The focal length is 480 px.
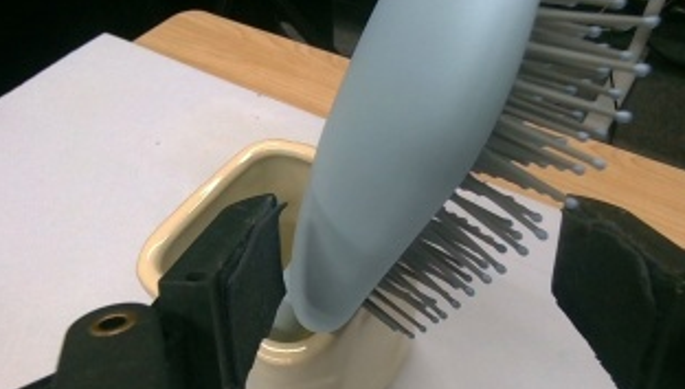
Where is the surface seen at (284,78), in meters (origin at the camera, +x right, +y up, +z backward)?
(-0.052, 0.106, -0.449)

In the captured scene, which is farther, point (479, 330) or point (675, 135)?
point (675, 135)

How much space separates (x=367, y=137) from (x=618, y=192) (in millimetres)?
293

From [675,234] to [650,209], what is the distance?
2.3cm

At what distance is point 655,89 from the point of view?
1376 mm

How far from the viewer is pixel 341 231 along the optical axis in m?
0.109

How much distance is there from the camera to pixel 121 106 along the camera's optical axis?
409 mm

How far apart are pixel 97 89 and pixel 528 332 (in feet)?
1.293

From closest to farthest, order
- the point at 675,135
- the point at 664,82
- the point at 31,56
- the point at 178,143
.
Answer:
the point at 178,143, the point at 31,56, the point at 675,135, the point at 664,82

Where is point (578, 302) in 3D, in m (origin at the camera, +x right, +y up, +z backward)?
(0.048, -0.022, -0.092)

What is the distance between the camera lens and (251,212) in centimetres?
9.7

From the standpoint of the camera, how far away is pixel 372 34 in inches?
3.75

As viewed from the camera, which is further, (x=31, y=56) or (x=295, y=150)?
(x=31, y=56)

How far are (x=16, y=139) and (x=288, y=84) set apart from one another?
8.59 inches

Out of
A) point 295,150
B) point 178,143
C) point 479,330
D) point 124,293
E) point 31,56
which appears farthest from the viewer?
point 31,56

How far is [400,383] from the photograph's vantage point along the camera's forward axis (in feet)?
0.768

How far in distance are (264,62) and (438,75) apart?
0.408m

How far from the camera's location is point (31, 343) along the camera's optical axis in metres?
0.273

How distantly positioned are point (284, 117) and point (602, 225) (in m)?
0.316

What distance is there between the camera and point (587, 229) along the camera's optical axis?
8.8cm

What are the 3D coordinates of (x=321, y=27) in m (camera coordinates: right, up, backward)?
(-0.056, 0.477, -1.398)

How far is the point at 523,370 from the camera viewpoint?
0.757 feet

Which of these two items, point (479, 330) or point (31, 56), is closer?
point (479, 330)
